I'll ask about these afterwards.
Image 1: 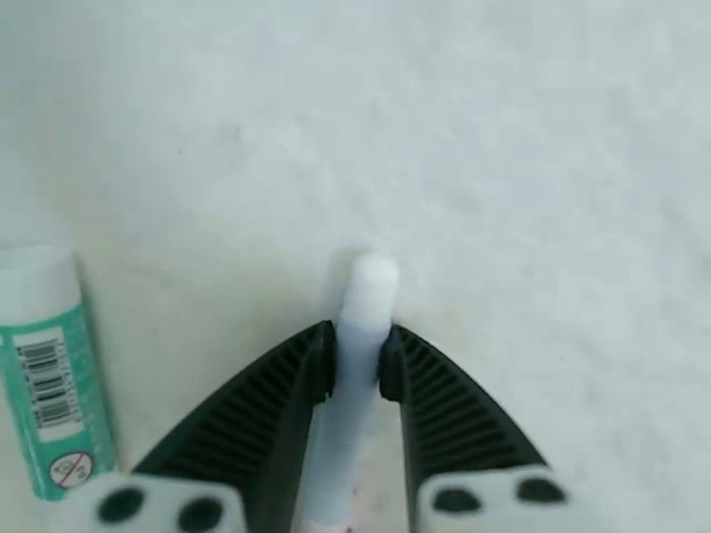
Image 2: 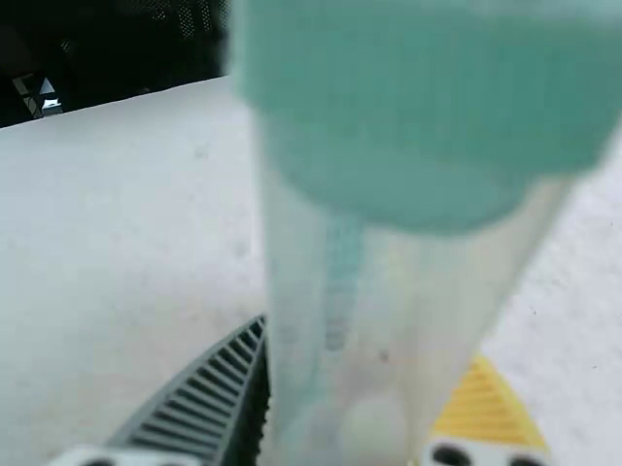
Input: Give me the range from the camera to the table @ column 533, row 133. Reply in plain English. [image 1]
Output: Its depth is about 108 mm.
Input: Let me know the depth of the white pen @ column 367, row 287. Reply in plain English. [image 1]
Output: Roughly 122 mm from the viewpoint.
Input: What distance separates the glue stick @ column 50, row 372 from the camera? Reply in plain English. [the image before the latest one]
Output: Looks like 119 mm.
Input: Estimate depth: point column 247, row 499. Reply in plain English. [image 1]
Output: Around 84 mm.
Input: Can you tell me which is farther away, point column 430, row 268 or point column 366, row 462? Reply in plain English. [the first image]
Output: Point column 366, row 462 is the farther one.
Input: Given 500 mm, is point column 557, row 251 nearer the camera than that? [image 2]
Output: Yes
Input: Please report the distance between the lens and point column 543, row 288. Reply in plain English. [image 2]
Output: Depth: 270 mm.
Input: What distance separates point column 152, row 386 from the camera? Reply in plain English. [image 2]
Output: 238 mm, roughly.
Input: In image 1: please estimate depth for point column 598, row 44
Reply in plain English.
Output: Point column 598, row 44 sits about 101 mm away.
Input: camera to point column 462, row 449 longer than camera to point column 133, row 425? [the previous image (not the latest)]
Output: No
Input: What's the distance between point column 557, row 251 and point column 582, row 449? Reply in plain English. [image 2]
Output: 126 mm or so.
